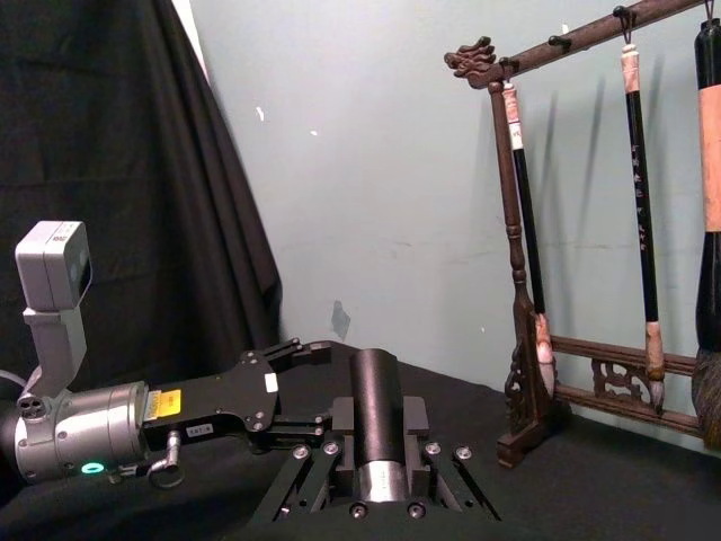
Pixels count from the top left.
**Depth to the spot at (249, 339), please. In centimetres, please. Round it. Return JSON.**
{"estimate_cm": 97}

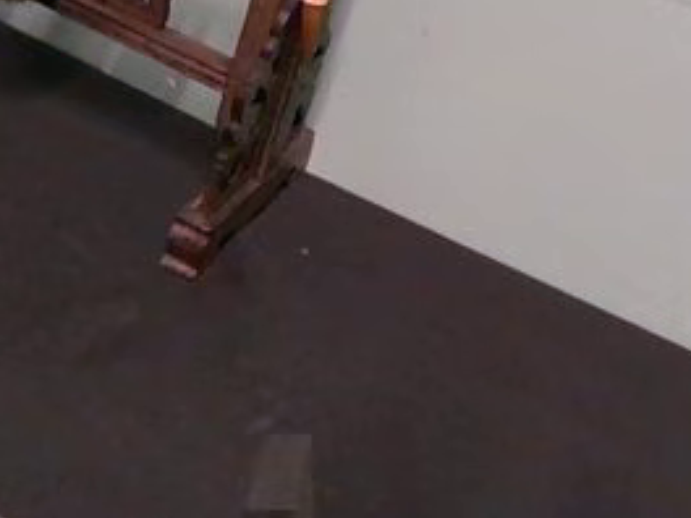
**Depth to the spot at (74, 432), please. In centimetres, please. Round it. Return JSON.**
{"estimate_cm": 31}

